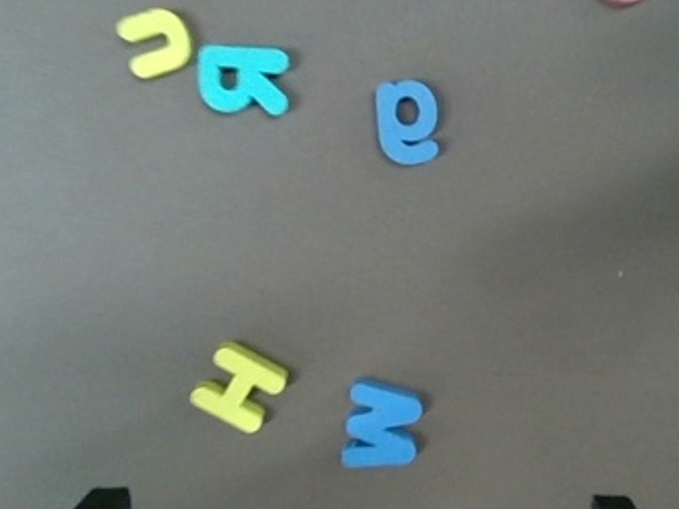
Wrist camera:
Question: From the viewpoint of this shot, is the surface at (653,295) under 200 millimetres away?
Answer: no

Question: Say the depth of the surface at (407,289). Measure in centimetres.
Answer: 32.9

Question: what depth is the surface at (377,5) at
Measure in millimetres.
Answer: 305

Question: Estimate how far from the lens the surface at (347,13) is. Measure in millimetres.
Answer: 306

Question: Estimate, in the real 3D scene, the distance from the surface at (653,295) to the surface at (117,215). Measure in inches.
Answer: 9.0

